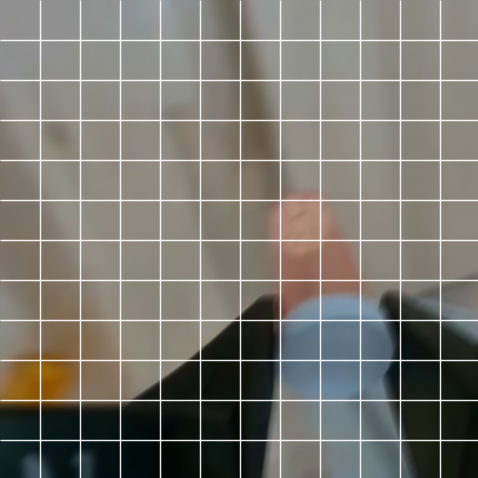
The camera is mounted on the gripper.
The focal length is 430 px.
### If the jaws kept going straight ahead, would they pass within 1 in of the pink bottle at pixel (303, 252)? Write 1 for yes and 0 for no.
1

